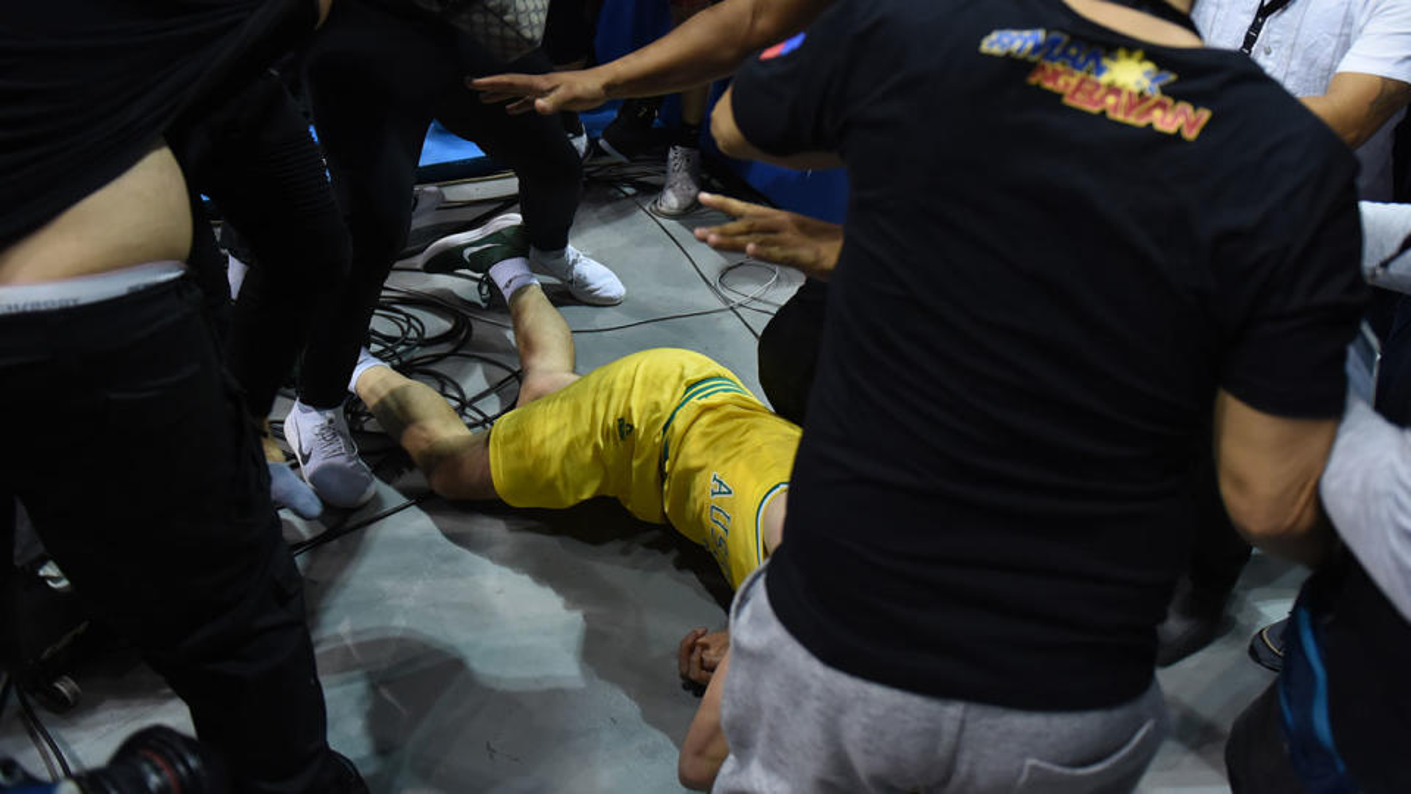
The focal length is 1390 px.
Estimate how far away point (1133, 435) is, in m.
1.423
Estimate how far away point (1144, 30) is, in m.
1.428
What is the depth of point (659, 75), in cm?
238.6
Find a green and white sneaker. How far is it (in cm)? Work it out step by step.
Position in the image: (478, 247)
Opposite edges: (418, 265), (525, 233)
Apparent span = sqrt((525 - 418)**2 + (265 - 233)**2) = 112 px
Physical span ~ 28.0 cm
Distance from the camera = focal length * physical span / apparent span = 1390 * 28.0 / 112 = 347.5 cm
